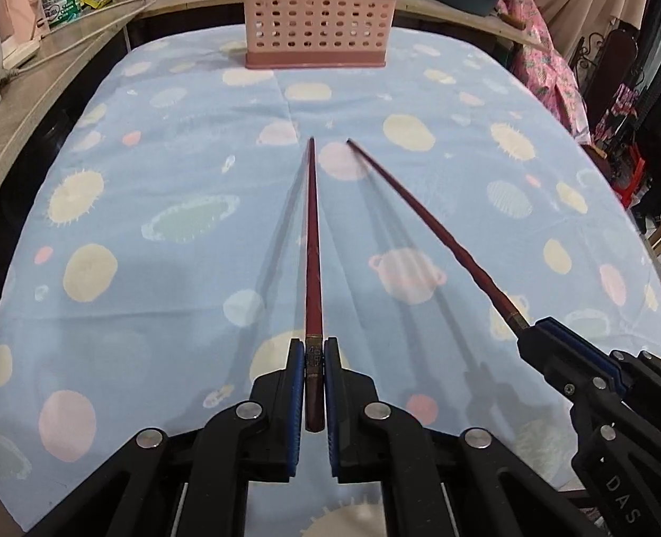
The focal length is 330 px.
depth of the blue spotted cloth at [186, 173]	237 millimeters
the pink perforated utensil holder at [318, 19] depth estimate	298 millimeters
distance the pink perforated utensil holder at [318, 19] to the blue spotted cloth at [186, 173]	244 millimeters
